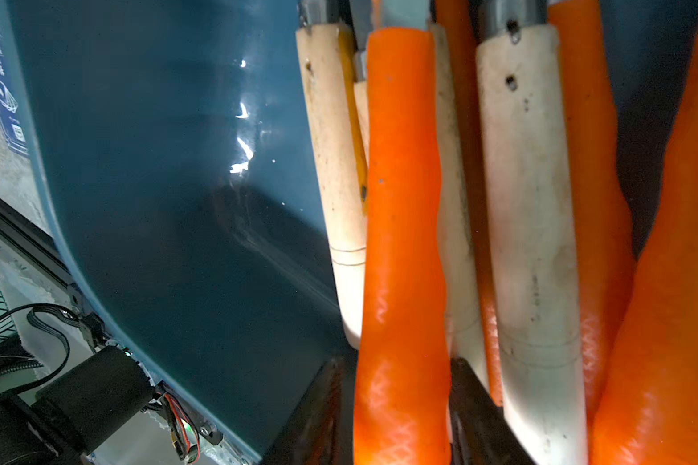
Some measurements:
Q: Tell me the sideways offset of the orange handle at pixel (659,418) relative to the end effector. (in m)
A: 0.070 to the right
